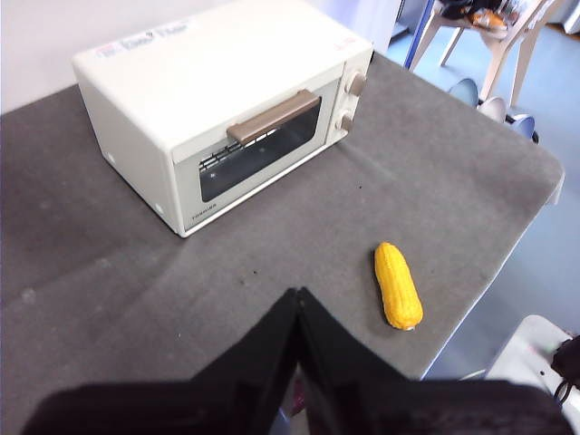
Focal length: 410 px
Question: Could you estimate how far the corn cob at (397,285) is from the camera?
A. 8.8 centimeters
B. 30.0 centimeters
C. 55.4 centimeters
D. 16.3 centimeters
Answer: C. 55.4 centimeters

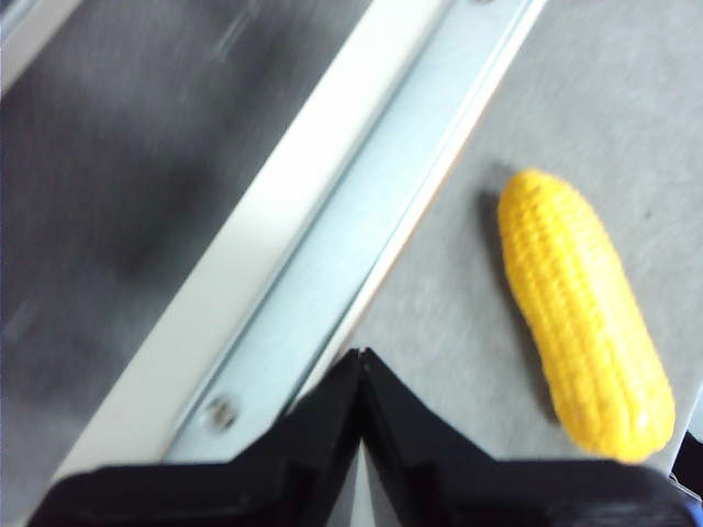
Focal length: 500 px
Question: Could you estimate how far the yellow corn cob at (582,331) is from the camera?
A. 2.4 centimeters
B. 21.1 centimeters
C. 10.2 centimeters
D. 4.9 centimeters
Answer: B. 21.1 centimeters

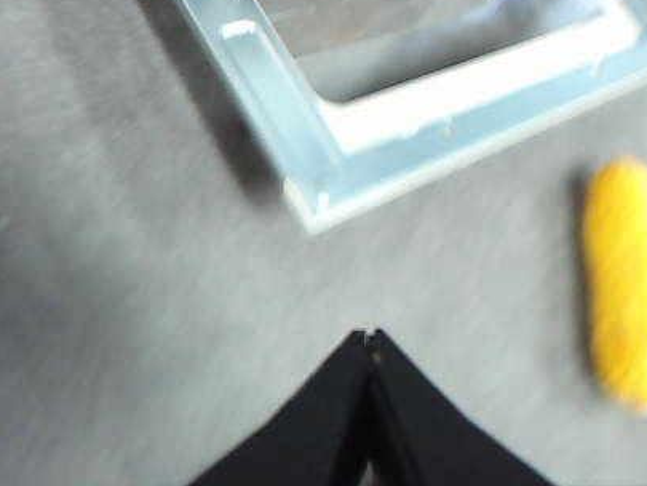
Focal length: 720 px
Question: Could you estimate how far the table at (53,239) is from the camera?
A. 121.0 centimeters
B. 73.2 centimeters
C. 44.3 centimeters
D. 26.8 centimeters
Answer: D. 26.8 centimeters

